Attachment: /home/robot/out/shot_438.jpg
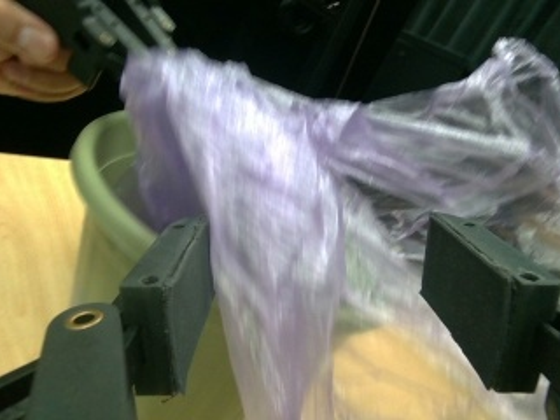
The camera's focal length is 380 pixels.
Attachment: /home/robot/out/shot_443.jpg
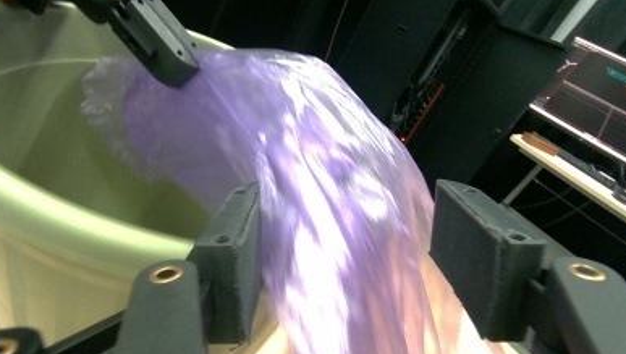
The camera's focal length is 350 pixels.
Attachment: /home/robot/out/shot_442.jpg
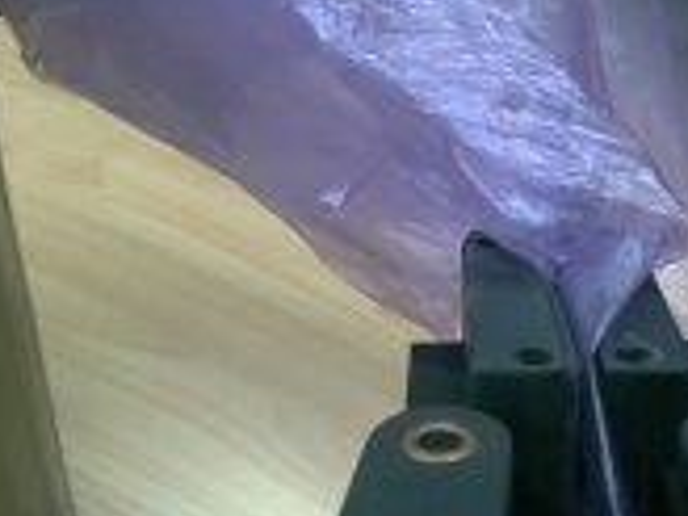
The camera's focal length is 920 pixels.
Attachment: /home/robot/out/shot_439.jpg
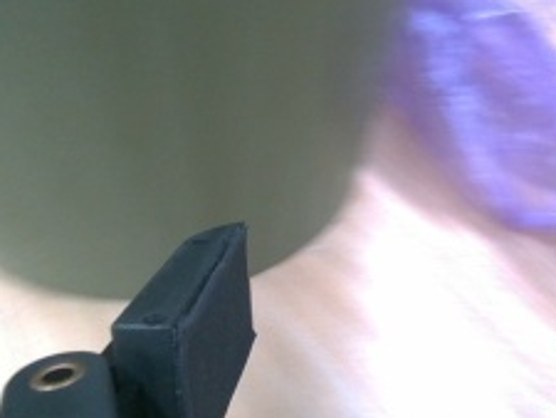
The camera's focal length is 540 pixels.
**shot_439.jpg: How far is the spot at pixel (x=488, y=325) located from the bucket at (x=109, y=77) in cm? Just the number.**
13.5

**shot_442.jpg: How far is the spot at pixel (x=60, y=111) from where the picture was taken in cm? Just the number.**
52.7

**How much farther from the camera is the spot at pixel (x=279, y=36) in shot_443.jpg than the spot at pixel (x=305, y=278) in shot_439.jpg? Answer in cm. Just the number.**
132.3

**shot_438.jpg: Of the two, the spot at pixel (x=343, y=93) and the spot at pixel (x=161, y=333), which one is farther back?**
spot at pixel (x=343, y=93)

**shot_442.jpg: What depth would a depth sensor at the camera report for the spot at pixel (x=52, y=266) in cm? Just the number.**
40.1

